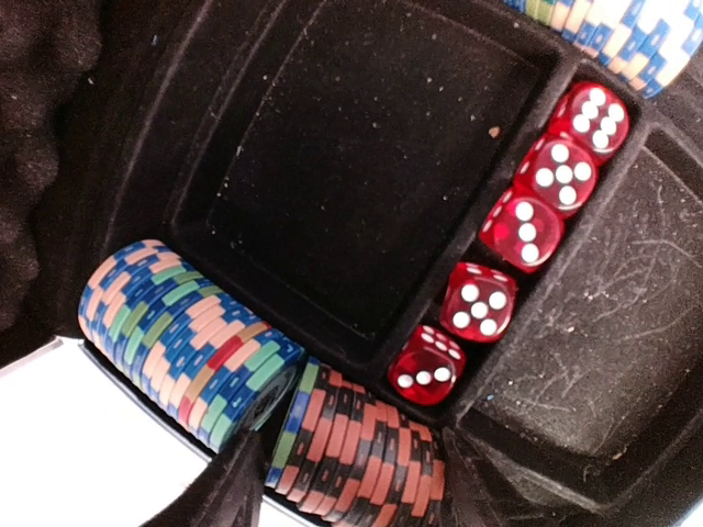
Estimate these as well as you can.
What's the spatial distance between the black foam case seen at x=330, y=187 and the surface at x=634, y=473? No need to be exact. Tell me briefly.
approx 5 inches
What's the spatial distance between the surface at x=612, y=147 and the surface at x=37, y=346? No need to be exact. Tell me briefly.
approx 7 inches
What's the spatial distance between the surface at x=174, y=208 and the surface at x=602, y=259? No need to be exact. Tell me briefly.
approx 5 inches
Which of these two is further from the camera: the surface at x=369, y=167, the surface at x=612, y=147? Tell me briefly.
The surface at x=369, y=167, I'd say.
